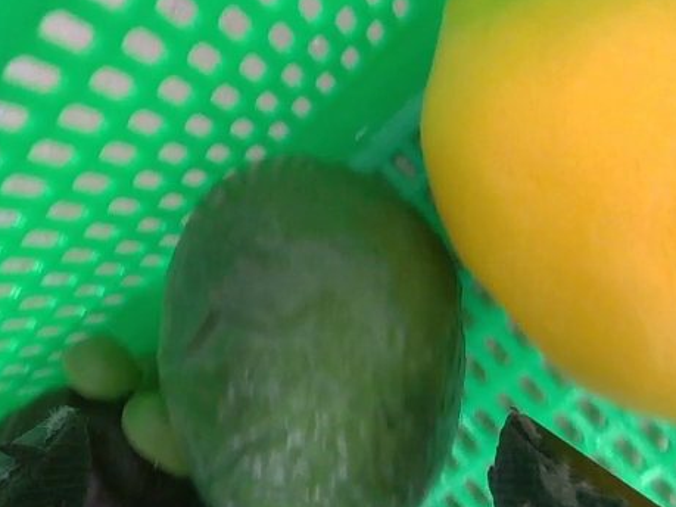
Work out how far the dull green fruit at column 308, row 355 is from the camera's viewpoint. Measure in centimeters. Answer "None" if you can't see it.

9.0

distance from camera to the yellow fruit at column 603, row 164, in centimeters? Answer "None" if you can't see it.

8.2

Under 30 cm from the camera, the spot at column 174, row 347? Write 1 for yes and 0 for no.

1

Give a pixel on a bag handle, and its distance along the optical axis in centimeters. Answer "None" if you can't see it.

None

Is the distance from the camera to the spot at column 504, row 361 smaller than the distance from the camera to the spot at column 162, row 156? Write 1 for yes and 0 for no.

0

